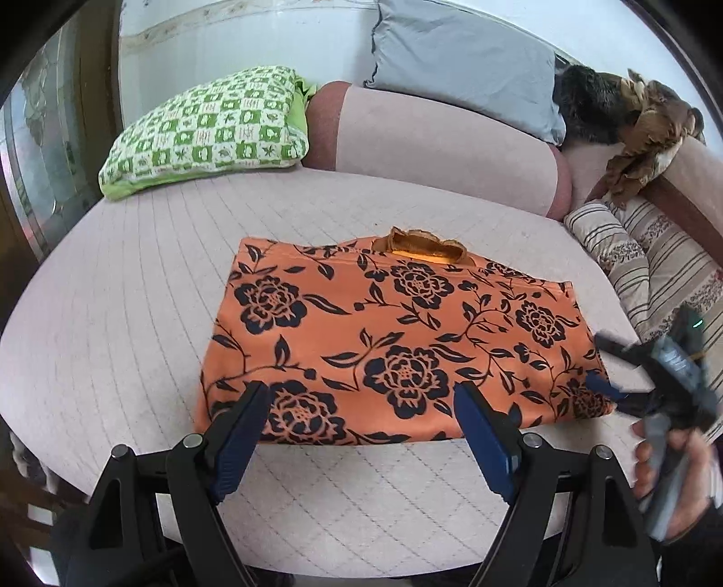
Prompt: Determine whether the green checked pillow at (208, 130) is positioned farther from the camera than the orange floral garment at (392, 343).
Response: Yes.

Prompt: How far away from the viewer does the spot at pixel (283, 374) sit? Report lengths in cm.
Response: Approximately 22.3 centimeters.

Prompt: the depth at the spot at pixel (328, 187)? Report lengths in cm.
Response: Approximately 52.2 centimeters.

Prompt: Camera distance of the spot at pixel (551, 328)? Report lengths in cm.
Response: Approximately 29.4 centimeters.

Prompt: Please verify whether the lens is less than 60 centimeters from the spot at pixel (487, 284).
Response: Yes.

